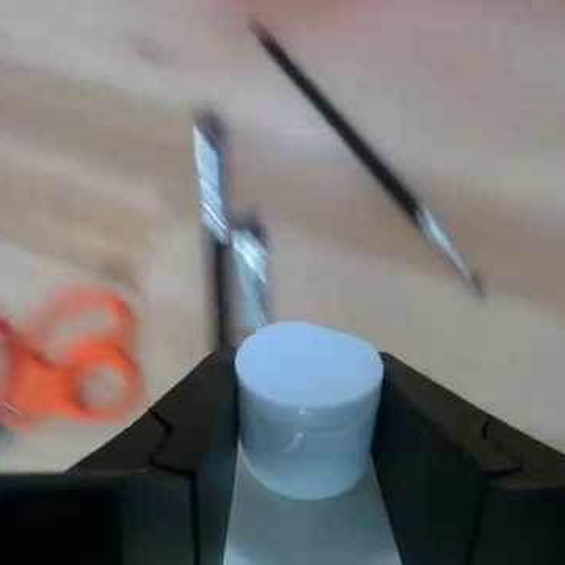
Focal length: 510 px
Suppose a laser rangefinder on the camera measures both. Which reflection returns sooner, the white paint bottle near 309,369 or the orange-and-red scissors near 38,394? The white paint bottle.
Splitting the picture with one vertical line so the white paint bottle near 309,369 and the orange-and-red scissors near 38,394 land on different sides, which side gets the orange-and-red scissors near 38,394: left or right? Left.
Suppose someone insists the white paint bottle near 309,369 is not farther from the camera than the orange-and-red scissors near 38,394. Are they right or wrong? Right.
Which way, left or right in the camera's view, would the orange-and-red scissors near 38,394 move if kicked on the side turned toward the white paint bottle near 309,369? Left.
